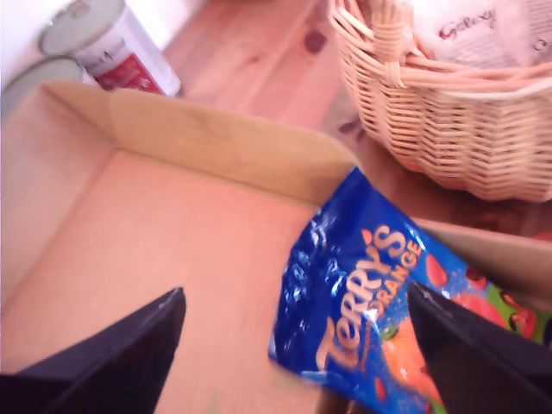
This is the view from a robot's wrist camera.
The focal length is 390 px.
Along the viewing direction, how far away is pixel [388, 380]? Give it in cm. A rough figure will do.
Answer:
19
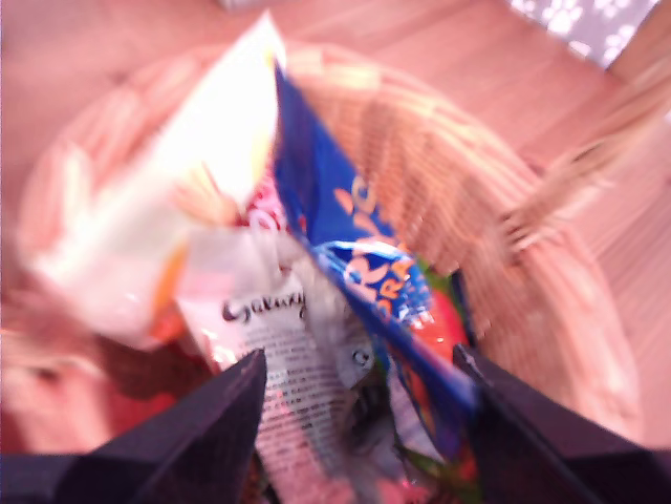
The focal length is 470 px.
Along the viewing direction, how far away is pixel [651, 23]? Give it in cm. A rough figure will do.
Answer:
38
